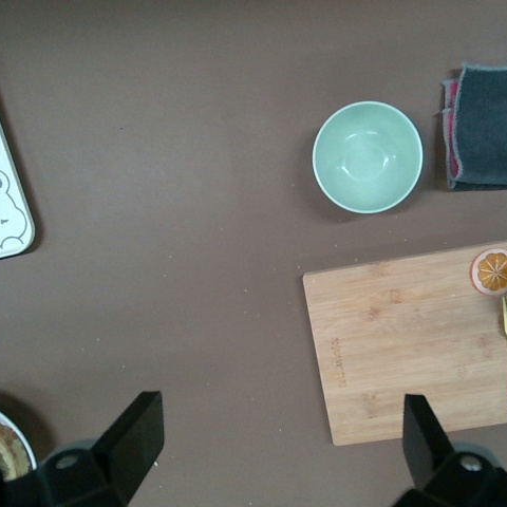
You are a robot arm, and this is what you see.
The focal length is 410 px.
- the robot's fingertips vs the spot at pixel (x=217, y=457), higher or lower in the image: higher
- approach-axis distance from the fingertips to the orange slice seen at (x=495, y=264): 33.1 cm
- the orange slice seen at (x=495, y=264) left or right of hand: right
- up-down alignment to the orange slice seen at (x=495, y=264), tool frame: up by 1.0 cm
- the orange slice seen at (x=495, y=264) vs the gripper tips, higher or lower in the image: higher
